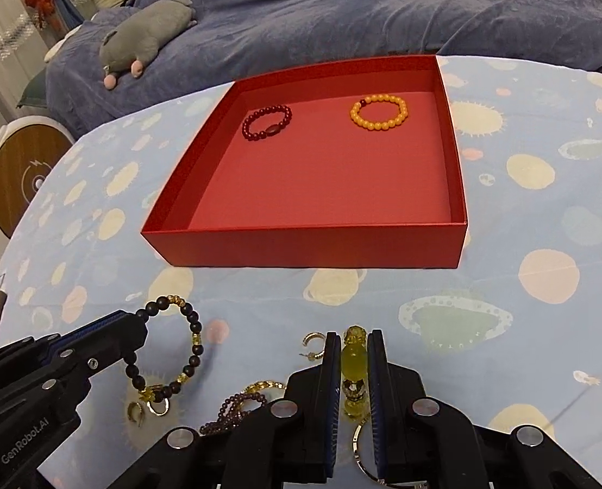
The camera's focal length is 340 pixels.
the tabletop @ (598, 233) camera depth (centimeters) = 18.6
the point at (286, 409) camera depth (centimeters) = 7.7
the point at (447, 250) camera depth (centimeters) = 19.3
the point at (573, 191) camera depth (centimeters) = 21.3
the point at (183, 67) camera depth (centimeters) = 87.9
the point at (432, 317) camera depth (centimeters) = 19.7
